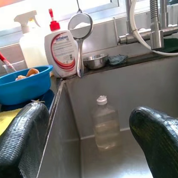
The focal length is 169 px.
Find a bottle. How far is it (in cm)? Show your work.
Position in the image: (105, 124)
Opposite edges: (93, 123), (118, 121)
Size in pixels = sqrt((118 - 93)^2 + (123 - 121)^2) = 25 px
Actual size ≈ 7.7 cm
Depth = focal length * actual size / size in pixels = 169 * 7.7 / 25 = 52.1 cm
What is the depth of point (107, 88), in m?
0.53
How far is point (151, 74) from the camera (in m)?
0.52
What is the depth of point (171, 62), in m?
0.50
